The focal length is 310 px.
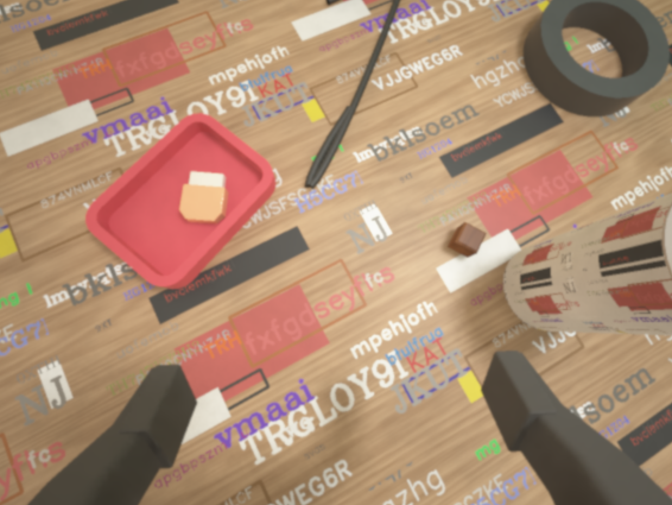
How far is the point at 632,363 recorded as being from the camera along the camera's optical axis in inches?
8.86

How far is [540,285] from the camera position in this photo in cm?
19.0

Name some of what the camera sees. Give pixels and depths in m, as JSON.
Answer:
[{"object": "plug", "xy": [204, 197], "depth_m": 0.228}, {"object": "can", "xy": [629, 271], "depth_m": 0.134}, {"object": "tray", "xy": [156, 197], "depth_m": 0.237}, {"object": "block", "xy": [467, 240], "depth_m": 0.223}]

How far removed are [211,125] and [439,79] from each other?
19.6 cm

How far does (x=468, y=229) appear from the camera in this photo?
0.225 metres

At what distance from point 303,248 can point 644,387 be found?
0.276 m

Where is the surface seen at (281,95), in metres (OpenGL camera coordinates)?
(-0.045, 0.130, -0.265)

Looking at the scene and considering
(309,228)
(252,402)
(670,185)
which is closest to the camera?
(252,402)

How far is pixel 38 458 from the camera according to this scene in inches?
7.80

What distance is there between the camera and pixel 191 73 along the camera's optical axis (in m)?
0.266

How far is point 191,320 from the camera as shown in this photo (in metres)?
0.221

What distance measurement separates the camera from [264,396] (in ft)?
0.693

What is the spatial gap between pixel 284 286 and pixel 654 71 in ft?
1.154

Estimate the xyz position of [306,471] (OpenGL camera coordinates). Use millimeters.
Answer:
(-19, -147, -201)

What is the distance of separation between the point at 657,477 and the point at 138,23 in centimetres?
53.6

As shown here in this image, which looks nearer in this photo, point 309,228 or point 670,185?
point 309,228

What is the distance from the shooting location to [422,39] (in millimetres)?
284
